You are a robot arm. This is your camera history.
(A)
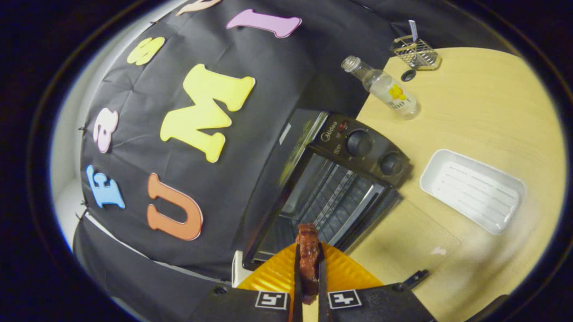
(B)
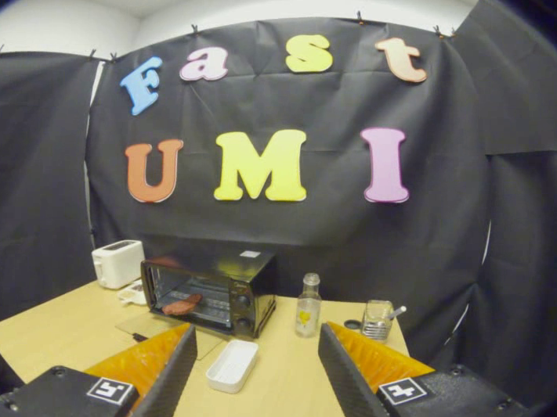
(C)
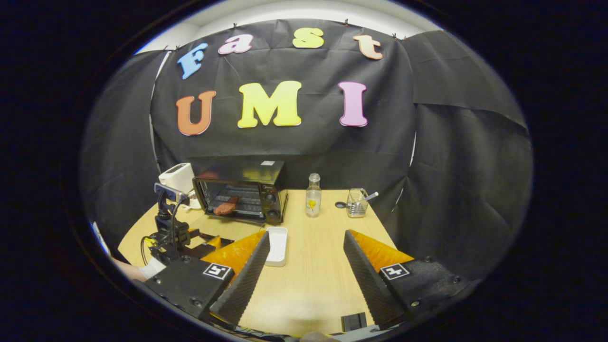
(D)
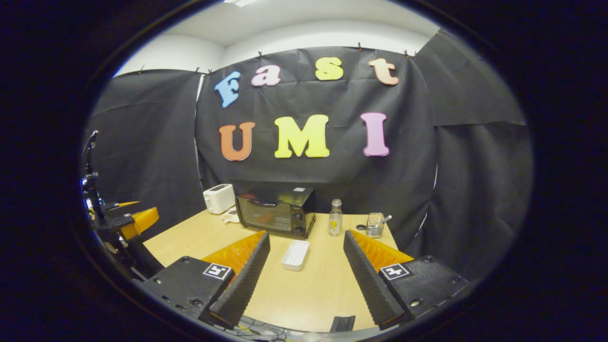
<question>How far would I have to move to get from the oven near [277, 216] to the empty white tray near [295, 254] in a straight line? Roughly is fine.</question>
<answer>8 inches</answer>
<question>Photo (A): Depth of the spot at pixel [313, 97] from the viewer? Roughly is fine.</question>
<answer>21 inches</answer>
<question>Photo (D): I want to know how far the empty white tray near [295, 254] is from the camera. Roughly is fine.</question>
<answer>18 inches</answer>
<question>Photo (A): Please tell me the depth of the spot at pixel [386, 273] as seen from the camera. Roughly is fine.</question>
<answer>8 inches</answer>
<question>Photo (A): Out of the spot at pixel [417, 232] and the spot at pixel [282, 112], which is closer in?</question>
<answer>the spot at pixel [417, 232]</answer>
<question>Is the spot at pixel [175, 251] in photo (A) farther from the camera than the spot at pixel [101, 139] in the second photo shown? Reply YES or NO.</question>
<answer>NO</answer>
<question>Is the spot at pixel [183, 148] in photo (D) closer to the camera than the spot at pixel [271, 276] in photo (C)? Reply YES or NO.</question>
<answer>NO</answer>
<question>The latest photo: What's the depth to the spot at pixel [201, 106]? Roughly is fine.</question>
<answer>33 inches</answer>
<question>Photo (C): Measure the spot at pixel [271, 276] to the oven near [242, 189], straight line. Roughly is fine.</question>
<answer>18 inches</answer>
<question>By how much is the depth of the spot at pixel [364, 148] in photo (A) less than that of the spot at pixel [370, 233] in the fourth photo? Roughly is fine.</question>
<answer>14 inches</answer>
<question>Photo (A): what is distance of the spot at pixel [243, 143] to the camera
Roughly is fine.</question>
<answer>22 inches</answer>
